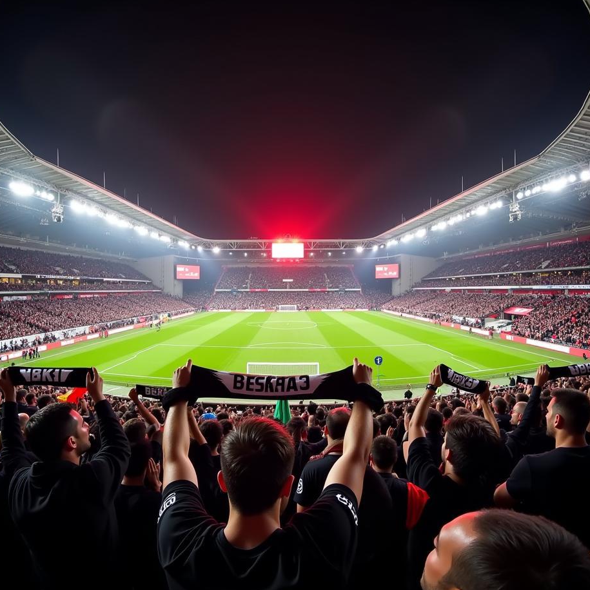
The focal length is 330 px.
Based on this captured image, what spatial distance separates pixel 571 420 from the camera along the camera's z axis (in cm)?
310

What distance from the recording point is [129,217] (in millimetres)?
47659

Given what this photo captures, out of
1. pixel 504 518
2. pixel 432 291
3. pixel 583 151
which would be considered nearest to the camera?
pixel 504 518

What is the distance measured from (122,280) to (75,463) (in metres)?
72.1

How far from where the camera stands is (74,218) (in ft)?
158

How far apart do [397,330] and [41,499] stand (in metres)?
41.3

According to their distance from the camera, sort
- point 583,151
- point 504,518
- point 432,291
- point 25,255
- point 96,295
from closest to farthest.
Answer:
point 504,518 → point 583,151 → point 25,255 → point 96,295 → point 432,291

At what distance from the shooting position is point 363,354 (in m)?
27.7

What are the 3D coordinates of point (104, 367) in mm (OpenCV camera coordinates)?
(-13711, 5238, 23669)

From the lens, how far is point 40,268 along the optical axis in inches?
1822

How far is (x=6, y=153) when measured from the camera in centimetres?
2448

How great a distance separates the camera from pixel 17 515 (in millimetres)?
2255

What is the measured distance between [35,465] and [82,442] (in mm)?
325

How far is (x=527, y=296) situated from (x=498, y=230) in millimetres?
19399

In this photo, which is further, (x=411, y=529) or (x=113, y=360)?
(x=113, y=360)

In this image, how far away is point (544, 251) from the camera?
48673 mm

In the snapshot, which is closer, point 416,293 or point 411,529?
point 411,529

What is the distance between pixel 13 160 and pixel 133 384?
20.9m

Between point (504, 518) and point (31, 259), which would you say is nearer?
point (504, 518)

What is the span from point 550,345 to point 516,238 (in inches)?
1521

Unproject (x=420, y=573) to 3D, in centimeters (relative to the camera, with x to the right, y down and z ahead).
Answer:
(101, 224, 260)

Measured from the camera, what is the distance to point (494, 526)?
3.47ft

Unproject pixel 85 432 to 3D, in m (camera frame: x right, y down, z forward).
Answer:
(-1.71, 1.13, 2.67)
